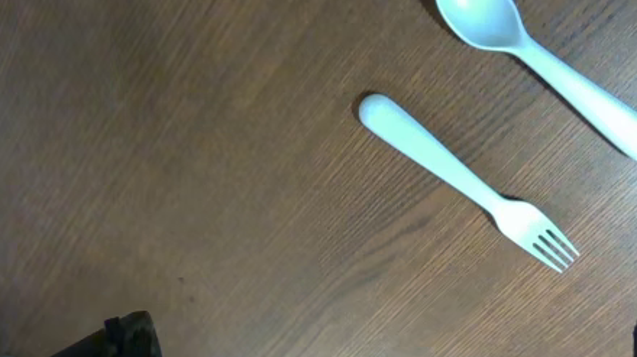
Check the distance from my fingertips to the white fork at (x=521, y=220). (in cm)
21.5
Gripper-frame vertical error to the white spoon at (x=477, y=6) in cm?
up: 4.4
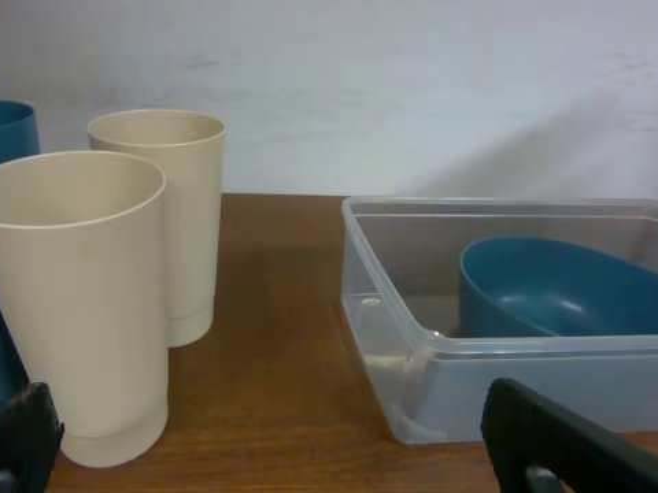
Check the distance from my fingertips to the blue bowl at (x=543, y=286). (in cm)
39.7
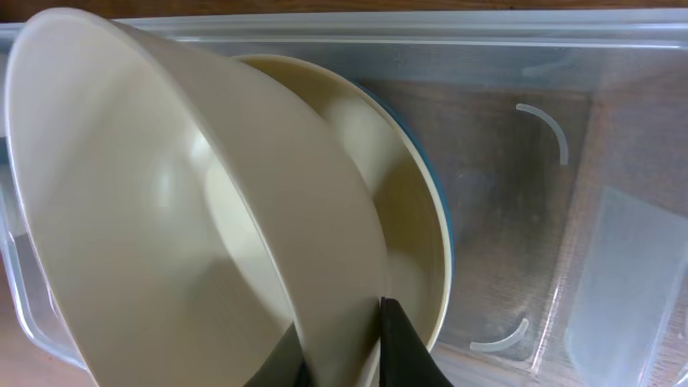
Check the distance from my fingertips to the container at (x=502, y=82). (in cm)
15.5
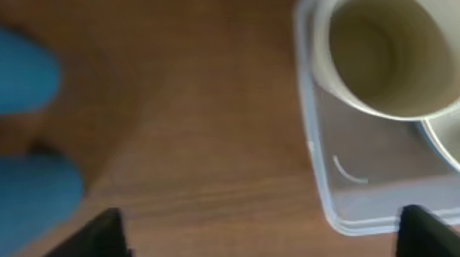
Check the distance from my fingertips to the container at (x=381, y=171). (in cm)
35.7
